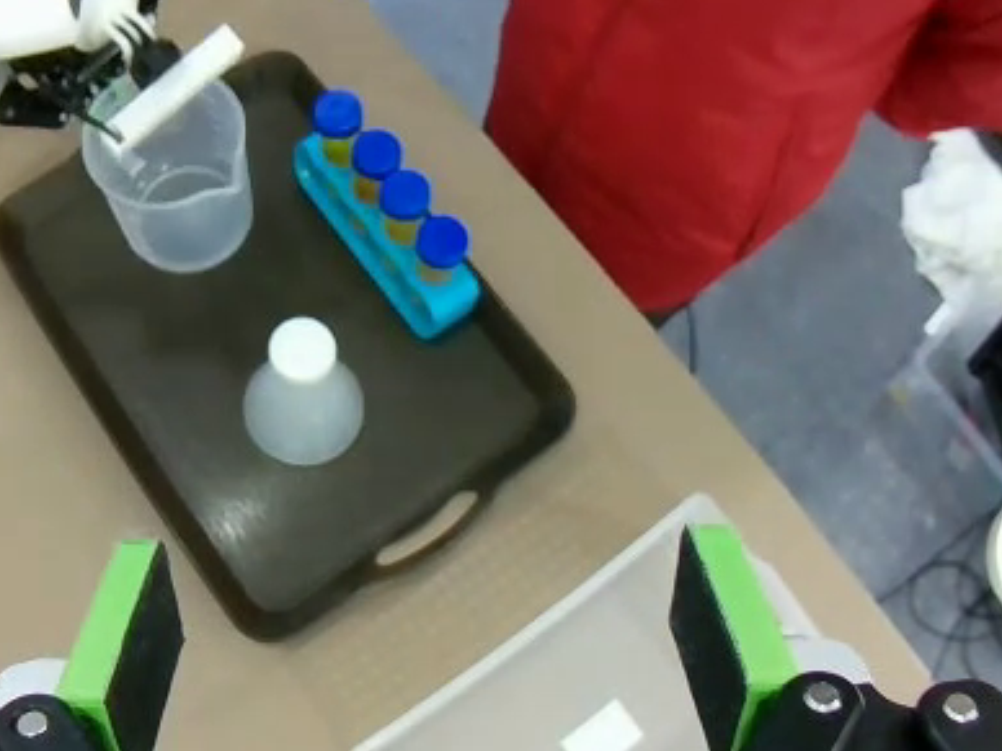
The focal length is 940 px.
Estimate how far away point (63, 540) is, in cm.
61.0
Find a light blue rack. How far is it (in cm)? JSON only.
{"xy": [391, 272], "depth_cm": 67.0}
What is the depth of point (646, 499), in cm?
66.2
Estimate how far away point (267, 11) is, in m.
0.798
